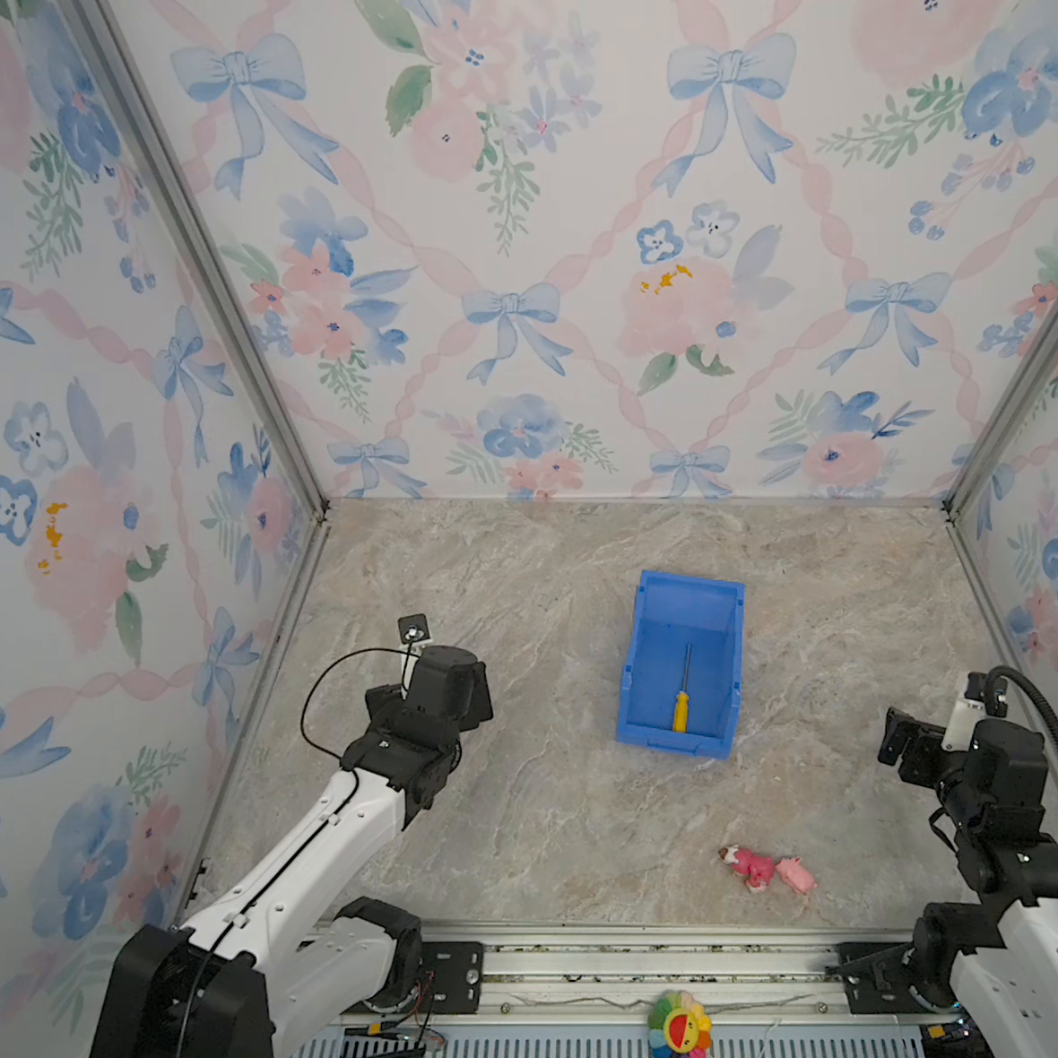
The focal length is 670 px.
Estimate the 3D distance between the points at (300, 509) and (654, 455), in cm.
65.5
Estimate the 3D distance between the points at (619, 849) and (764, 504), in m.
0.674
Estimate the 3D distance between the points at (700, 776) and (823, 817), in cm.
16.5
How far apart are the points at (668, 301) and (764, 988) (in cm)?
89.0
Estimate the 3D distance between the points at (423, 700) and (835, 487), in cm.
89.8
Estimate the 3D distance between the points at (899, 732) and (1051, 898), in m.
0.226
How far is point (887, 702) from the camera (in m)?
0.978
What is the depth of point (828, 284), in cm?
94.6
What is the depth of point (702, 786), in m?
0.900
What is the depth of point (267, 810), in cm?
87.8
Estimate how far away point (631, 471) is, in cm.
122.2
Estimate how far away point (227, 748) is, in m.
0.981
